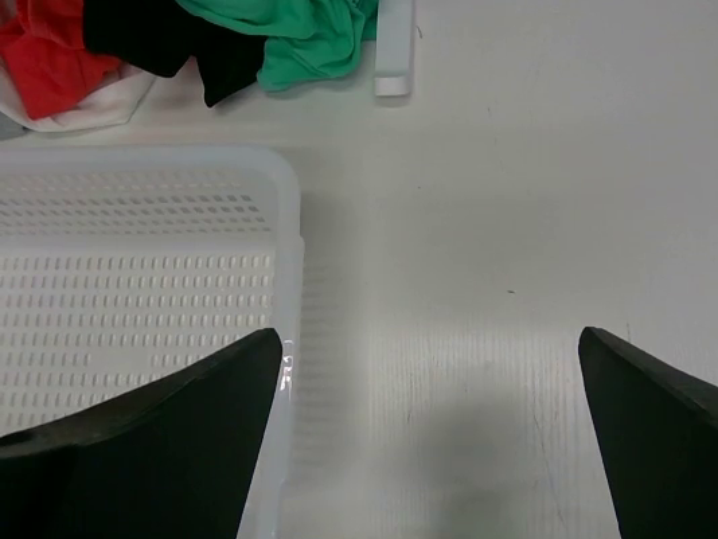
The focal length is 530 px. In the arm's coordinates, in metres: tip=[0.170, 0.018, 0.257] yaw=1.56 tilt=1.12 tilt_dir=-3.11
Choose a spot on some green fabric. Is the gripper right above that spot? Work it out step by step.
Green fabric: at (312, 2)
Where the gripper would land: (457, 383)
Error right in the picture ≈ -0.103 m
Error up in the picture ≈ 0.278 m
Picture right, in the arm's axes = (cos(yaw), sin(yaw)) = (cos(1.56), sin(1.56)) = (0.011, 1.000)
Picture up, in the arm's axes = (-sin(yaw), cos(yaw)) = (-1.000, 0.011)
Move = error right · picture right + error up · picture up = -0.103 · (0.011, 1.000) + 0.278 · (-1.000, 0.011) = (-0.279, -0.100) m
New position = tip + move = (0.170, 0.018) + (-0.279, -0.100) = (-0.109, -0.082) m
Length of the move = √((-0.279)² + (-0.100)²) = 0.296 m
Lined up (within 0.02 m)? 0.296 ≥ 0.02, so no
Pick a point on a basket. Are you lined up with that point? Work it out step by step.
Basket: at (148, 254)
Where the gripper would land: (457, 383)
Error right in the picture ≈ -0.253 m
Error up in the picture ≈ 0.104 m
Picture right, in the arm's axes = (cos(yaw), sin(yaw)) = (cos(1.56), sin(1.56)) = (0.011, 1.000)
Picture up, in the arm's axes = (-sin(yaw), cos(yaw)) = (-1.000, 0.011)
Move = error right · picture right + error up · picture up = -0.253 · (0.011, 1.000) + 0.104 · (-1.000, 0.011) = (-0.107, -0.252) m
New position = tip + move = (0.170, 0.018) + (-0.107, -0.252) = (0.063, -0.234) m
Length of the move = √((-0.107)² + (-0.252)²) = 0.274 m
Lined up (within 0.02 m)? 0.274 ≥ 0.02, so no
